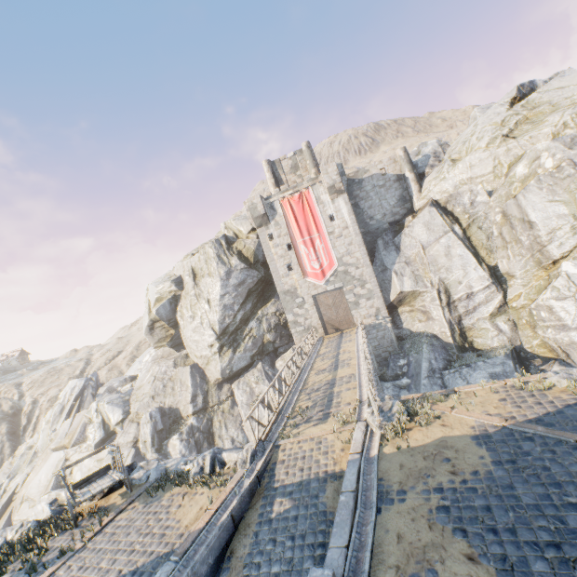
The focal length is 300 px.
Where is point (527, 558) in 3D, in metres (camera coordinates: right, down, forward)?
(3.56, 4.04, 4.45)

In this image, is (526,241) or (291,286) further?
(291,286)

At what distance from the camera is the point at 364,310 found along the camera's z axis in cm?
2718

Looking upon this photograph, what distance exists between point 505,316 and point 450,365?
508cm

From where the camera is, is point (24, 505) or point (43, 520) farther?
point (24, 505)

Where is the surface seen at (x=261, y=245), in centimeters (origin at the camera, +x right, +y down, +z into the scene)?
(-259, -420, 2886)

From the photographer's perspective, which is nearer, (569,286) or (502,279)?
(569,286)

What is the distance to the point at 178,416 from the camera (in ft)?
96.6

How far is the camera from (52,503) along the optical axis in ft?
35.5

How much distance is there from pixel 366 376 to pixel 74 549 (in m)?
9.75

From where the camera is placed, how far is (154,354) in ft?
122

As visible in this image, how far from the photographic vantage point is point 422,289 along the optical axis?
25184 millimetres

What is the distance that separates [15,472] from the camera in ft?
107

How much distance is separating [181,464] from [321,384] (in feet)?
23.0

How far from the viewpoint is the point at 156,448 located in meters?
27.2

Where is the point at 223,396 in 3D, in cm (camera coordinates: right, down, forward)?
(-650, 1086, 2979)

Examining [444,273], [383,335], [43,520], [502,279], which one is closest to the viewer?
[43,520]

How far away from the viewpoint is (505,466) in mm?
6261

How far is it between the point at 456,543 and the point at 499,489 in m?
1.50

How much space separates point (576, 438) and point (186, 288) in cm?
3323

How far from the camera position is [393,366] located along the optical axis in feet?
84.3

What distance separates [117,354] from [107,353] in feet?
11.7

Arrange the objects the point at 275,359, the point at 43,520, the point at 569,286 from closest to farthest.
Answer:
the point at 43,520
the point at 569,286
the point at 275,359
